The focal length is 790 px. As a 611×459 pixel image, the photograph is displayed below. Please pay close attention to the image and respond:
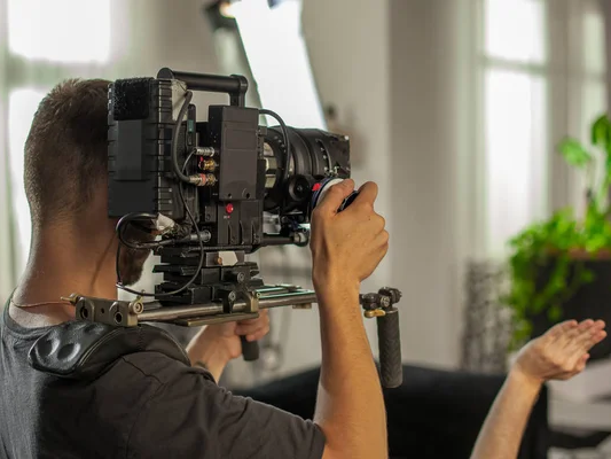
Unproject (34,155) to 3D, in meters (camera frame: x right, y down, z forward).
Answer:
(-0.34, -0.09, 1.00)

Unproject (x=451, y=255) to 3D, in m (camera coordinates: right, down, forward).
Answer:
(0.69, 0.12, 3.78)

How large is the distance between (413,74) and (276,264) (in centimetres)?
108

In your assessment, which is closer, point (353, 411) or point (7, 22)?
point (353, 411)

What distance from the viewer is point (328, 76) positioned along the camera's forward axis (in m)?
3.23

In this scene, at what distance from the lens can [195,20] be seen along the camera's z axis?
9.51 ft

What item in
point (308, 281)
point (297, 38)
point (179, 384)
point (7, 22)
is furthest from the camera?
point (308, 281)

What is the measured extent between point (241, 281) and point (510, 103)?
11.4 ft

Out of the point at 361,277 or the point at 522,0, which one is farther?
the point at 522,0

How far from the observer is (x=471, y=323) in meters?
3.95

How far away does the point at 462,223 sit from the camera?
387cm

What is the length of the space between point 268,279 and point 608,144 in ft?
5.23

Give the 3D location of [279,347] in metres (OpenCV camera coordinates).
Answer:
(-0.11, 0.47, 3.16)

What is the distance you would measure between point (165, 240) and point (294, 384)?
1.07 meters

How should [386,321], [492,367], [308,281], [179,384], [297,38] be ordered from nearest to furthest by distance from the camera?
1. [179,384]
2. [386,321]
3. [297,38]
4. [308,281]
5. [492,367]

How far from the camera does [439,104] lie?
3.71 m

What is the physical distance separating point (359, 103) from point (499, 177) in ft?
4.10

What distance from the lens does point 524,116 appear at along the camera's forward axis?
14.2 ft

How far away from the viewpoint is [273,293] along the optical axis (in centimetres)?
109

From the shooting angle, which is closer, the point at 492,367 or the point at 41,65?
the point at 41,65

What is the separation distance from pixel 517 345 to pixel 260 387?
2.03 meters

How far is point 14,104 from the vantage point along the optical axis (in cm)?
240

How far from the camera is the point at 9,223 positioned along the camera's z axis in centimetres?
239
